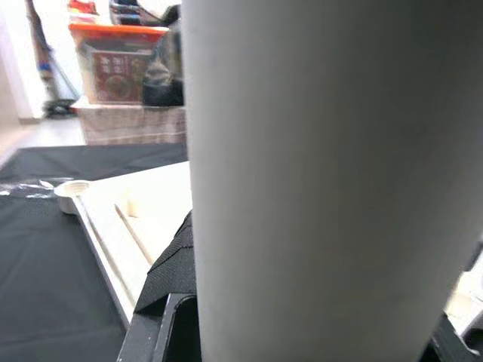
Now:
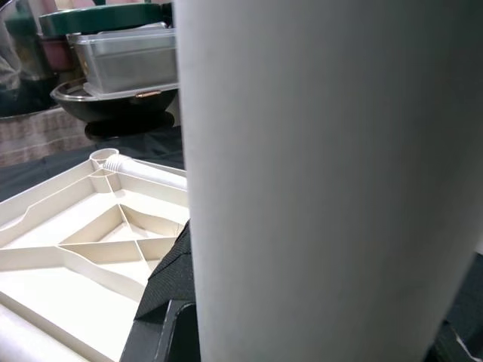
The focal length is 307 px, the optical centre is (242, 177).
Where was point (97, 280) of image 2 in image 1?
hidden
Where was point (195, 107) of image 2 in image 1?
moved
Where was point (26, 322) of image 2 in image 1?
hidden
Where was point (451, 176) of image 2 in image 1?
out of view
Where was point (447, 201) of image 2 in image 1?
out of view
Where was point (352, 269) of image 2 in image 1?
out of view
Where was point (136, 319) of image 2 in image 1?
on the gripper
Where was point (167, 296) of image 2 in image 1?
on the gripper
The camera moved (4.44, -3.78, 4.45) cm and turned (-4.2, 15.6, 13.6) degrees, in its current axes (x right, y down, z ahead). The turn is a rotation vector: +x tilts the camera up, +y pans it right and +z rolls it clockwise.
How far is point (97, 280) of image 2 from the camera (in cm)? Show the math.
Match in image 1: hidden, so can't triangulate
Depth ≈ 33.1 cm
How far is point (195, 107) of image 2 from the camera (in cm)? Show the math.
Match in image 1: it moved, so can't triangulate
Depth ≈ 4.7 cm
